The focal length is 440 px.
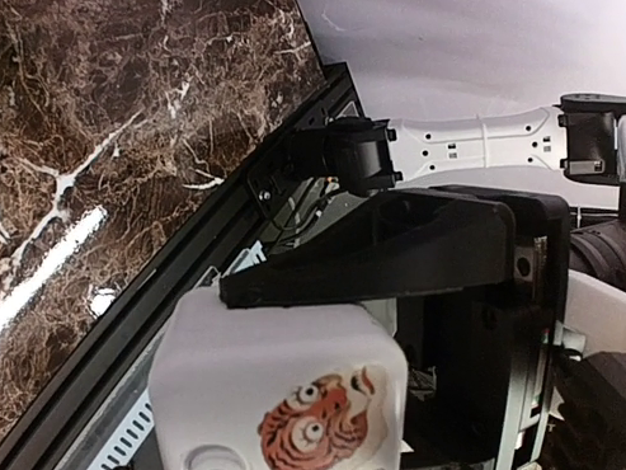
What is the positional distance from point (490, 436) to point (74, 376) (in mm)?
336

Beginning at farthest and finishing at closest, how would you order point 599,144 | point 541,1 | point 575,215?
point 575,215
point 541,1
point 599,144

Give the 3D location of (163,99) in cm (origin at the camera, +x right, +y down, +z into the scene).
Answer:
(-14.3, -13.3, 39.3)

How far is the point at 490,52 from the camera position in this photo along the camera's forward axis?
56.5 cm

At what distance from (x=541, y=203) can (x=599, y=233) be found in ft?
0.262

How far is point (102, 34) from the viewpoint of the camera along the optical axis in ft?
1.073

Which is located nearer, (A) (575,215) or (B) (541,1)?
(B) (541,1)

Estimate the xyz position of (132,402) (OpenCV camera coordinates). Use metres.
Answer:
(-0.173, 0.160, 0.373)

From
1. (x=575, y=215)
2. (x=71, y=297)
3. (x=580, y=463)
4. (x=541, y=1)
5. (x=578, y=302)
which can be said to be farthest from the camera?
(x=575, y=215)

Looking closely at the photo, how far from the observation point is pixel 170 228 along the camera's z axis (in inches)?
16.17

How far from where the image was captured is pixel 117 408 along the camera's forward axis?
1.172 ft

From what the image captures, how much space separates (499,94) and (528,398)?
59.1 cm

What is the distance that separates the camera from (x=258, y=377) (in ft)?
0.275

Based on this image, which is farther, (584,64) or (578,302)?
(584,64)

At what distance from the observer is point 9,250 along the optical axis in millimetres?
275

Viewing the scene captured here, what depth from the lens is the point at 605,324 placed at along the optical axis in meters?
0.107

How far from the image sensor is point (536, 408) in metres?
0.128

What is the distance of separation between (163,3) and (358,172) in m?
0.274

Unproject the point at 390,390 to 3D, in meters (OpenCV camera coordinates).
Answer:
(0.017, 0.033, 0.089)

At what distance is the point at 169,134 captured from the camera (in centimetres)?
40.3

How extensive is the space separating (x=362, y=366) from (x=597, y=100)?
42.6 centimetres

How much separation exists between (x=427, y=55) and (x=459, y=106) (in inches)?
3.81

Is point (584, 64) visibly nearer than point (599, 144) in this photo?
No
